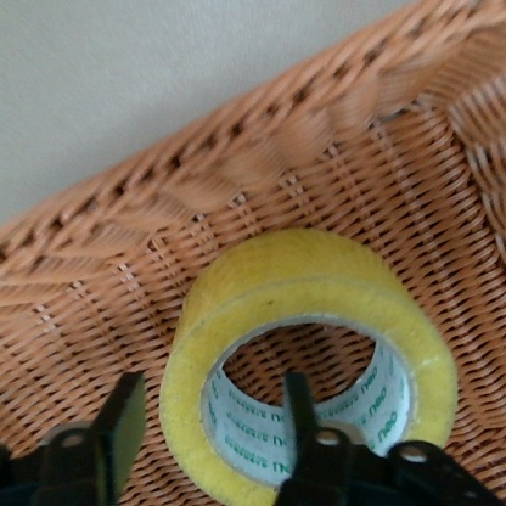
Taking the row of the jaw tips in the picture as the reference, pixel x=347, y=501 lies below it.
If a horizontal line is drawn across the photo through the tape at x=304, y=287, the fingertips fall below it.
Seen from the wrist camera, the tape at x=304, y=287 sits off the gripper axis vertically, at 4.0cm up.
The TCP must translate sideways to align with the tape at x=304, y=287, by 3.1cm right.
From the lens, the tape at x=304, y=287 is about 15.8cm away.
